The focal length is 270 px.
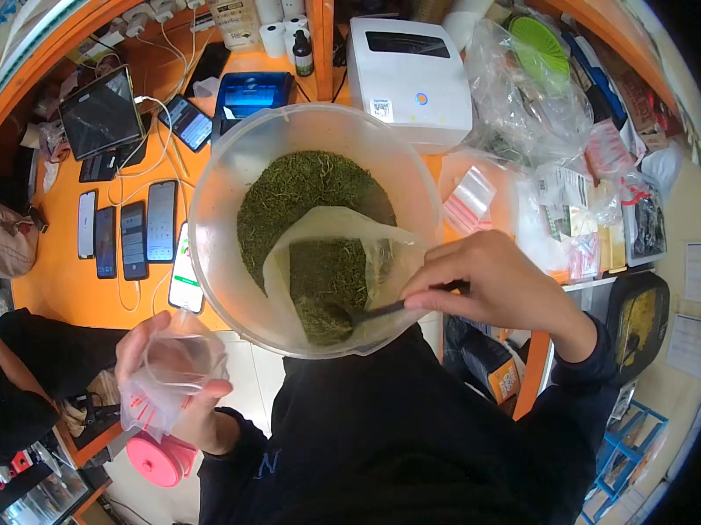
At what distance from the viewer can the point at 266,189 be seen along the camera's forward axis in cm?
33.6

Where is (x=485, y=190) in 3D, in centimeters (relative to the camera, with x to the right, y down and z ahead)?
(27.0, -13.9, 47.6)

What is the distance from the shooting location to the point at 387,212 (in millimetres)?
362

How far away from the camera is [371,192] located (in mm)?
361

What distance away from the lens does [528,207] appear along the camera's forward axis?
458mm

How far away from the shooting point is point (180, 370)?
0.497 ft

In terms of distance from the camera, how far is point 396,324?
23.7cm

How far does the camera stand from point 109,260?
1.385 feet

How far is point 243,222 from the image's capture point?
0.338 metres

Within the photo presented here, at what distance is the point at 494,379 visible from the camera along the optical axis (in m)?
0.827

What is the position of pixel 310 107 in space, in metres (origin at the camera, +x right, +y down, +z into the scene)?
(-0.036, -0.155, 0.238)
